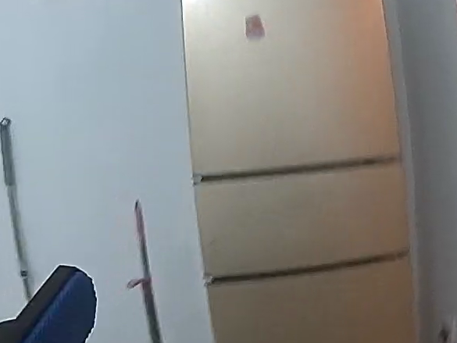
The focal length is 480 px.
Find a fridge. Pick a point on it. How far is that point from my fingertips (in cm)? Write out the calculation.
Where the fingertips would meet: pixel (295, 254), depth ~ 13.1 cm
Fridge: pixel (298, 175), depth ~ 115.4 cm
Ahead = object depth - fingertip depth = 115.4 - 13.1 = 102.3 cm
Right of the fingertips ~ 0.5 cm
Down from the fingertips ~ 7.5 cm
Distance = sqrt(ahead**2 + right**2 + down**2) = sqrt(102.3**2 + 0.5**2 + 7.5**2) = 102.6 cm
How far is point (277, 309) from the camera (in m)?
1.122
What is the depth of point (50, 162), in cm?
153.3
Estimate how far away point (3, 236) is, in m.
1.482
